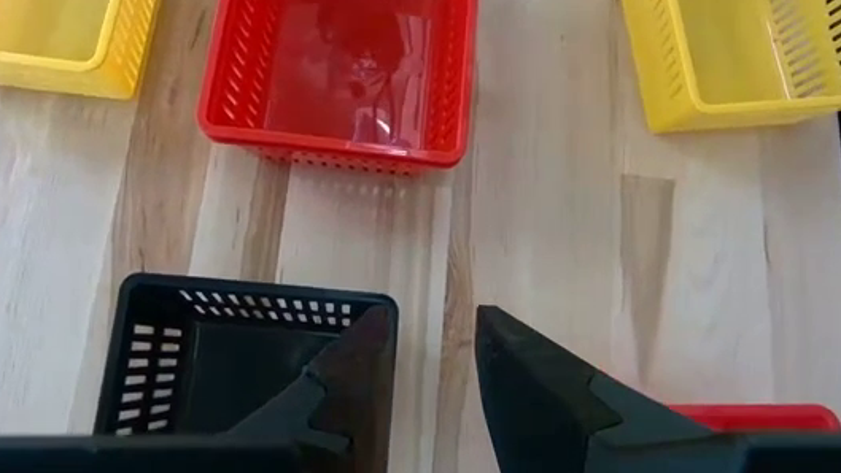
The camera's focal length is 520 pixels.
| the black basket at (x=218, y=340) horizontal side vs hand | left |
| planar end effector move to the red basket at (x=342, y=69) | left by 40 mm, up by 49 mm |
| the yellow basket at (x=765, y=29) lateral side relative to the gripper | right |
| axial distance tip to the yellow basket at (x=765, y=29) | 251 mm |
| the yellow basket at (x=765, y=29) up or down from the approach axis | up |
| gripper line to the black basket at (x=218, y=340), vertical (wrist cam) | down by 79 mm |
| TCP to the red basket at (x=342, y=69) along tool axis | 213 mm |
